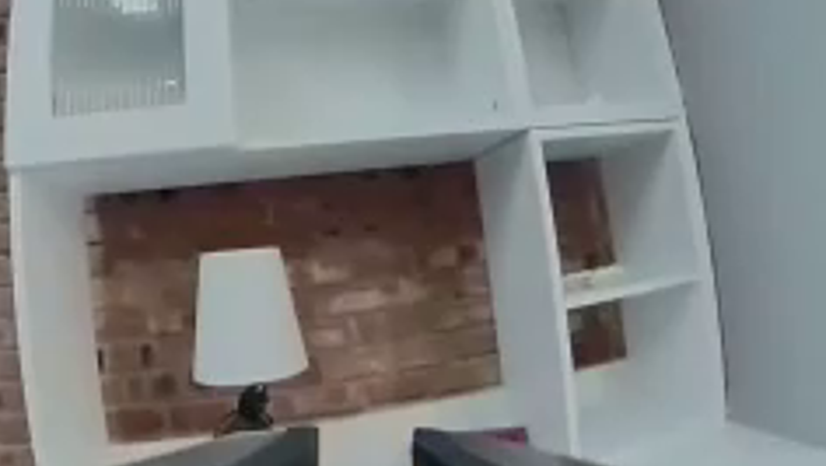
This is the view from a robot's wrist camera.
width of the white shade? Looks like 13.2 cm.
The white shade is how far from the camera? The depth is 67.3 cm.
